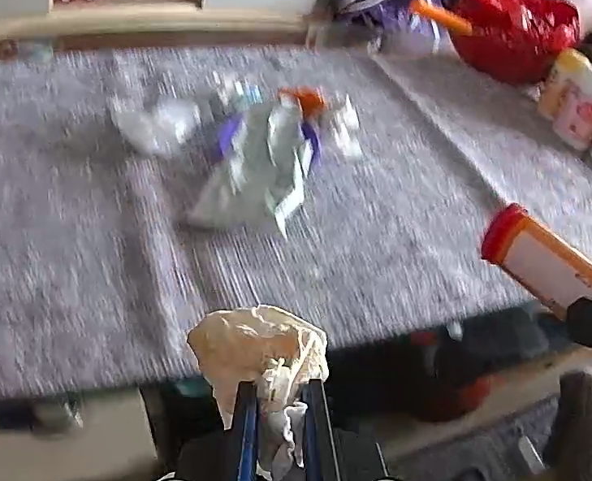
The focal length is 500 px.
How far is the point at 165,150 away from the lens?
1.174 ft

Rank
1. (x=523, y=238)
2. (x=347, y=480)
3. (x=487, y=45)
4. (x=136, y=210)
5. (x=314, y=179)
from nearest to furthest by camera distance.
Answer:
(x=347, y=480)
(x=523, y=238)
(x=136, y=210)
(x=314, y=179)
(x=487, y=45)

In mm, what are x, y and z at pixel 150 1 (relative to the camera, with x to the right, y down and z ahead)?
(-481, -812, 1503)

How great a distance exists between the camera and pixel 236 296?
289 millimetres

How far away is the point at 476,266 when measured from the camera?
0.35m

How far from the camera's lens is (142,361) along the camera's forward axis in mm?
245

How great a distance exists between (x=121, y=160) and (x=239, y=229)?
0.372 ft

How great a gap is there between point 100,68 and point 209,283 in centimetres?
30.8

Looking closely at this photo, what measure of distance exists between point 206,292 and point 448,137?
0.32 metres

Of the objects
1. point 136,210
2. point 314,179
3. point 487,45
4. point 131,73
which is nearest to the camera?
point 136,210

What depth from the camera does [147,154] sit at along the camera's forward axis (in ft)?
1.22

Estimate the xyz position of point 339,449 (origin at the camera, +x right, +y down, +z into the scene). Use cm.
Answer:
(0.9, 4.0, 9.0)

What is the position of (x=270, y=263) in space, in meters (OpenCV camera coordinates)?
(-0.016, 0.014, 0.314)

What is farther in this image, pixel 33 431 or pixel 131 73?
pixel 131 73

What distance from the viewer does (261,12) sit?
5.282 ft

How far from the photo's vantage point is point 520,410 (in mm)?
703

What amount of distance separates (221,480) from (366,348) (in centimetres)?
21.8

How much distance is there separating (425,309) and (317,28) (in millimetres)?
1601

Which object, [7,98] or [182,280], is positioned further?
[7,98]

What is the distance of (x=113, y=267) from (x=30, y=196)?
0.10 meters

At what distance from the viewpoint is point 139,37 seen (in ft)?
4.88

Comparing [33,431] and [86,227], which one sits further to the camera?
[33,431]

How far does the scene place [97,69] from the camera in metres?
0.47
